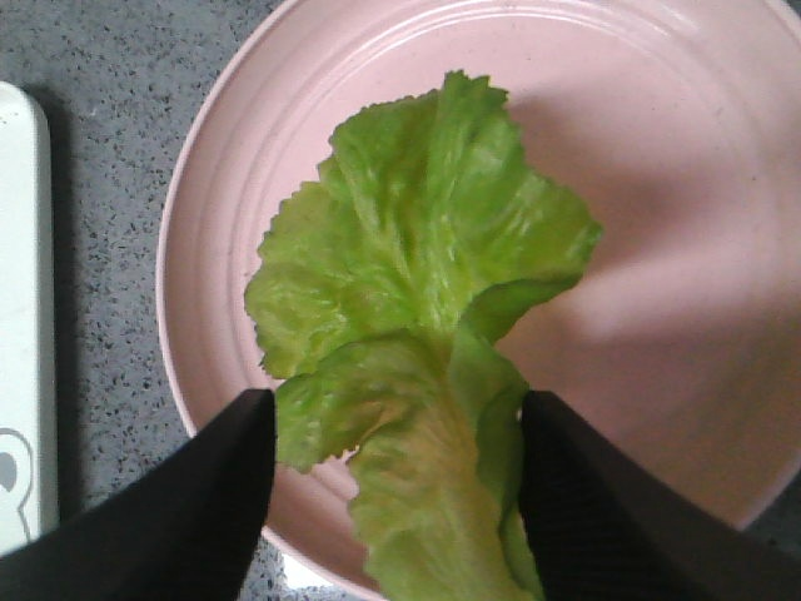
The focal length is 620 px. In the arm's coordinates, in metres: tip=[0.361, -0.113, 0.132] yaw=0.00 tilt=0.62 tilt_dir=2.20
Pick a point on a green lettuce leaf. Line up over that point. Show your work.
Green lettuce leaf: pixel (404, 259)
Where the gripper would land: (408, 432)
Offset right in the picture ~ -0.007 m
Offset up in the picture ~ 0.038 m
Picture right, in the arm's axes = (cos(yaw), sin(yaw)) = (cos(0.00), sin(0.00)) = (1.000, 0.000)
Picture up, in the arm's axes = (-sin(yaw), cos(yaw)) = (0.000, 1.000)
Move = offset right * picture right + offset up * picture up = -0.007 * (1.000, 0.000) + 0.038 * (0.000, 1.000) = (-0.007, 0.038) m
Target = tip + move = (0.361, -0.113) + (-0.007, 0.038) = (0.354, -0.075) m
Distance to move = sqrt((-0.007)**2 + 0.038**2) = 0.039 m
Lined up already (within 0.02 m)? 0.039 >= 0.02, so no
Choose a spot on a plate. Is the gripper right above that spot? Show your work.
Plate: pixel (655, 105)
Where the gripper would land: (408, 432)
Offset right in the picture ~ 0.048 m
Offset up in the picture ~ 0.086 m
Picture right, in the arm's axes = (cos(yaw), sin(yaw)) = (cos(0.00), sin(0.00)) = (1.000, 0.000)
Picture up, in the arm's axes = (-sin(yaw), cos(yaw)) = (0.000, 1.000)
Move = offset right * picture right + offset up * picture up = 0.048 * (1.000, 0.000) + 0.086 * (0.000, 1.000) = (0.048, 0.086) m
Target = tip + move = (0.361, -0.113) + (0.048, 0.086) = (0.409, -0.027) m
Distance to move = sqrt(0.048**2 + 0.086**2) = 0.098 m
Lined up (within 0.02 m)? 0.098 >= 0.02, so no
